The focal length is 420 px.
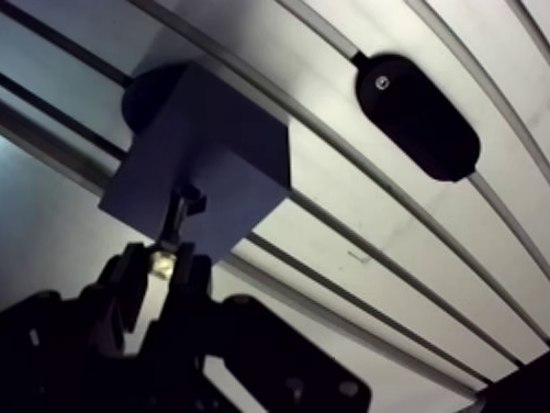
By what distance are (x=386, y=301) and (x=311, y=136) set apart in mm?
180

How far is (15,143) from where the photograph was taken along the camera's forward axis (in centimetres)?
25.2

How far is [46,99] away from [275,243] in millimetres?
197

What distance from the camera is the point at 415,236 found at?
0.317 metres

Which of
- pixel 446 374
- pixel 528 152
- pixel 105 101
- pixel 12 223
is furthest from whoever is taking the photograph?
pixel 446 374

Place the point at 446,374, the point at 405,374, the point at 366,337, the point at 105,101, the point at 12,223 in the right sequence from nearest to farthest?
the point at 105,101
the point at 12,223
the point at 366,337
the point at 405,374
the point at 446,374

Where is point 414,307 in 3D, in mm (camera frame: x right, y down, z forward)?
(131, 92, 369)

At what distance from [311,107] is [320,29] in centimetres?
4.9

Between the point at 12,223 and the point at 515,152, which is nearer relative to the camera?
the point at 515,152

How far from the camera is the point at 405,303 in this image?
36.7 cm

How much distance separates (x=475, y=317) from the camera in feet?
1.256

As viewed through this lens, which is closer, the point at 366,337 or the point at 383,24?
the point at 383,24

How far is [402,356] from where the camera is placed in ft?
1.367

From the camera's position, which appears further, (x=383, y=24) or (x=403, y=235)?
(x=403, y=235)

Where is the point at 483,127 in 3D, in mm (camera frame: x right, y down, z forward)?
(143, -53, 258)

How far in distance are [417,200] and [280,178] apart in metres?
0.132

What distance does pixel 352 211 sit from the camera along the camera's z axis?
30.2 centimetres

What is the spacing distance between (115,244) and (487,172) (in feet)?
0.938

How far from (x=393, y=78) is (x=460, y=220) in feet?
0.445

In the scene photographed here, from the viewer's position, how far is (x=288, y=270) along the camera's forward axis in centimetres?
34.1

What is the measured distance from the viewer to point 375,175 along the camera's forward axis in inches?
11.57

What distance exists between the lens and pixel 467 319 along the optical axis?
39.7 cm

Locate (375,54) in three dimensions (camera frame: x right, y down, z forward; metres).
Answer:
(0.060, -0.089, 0.231)
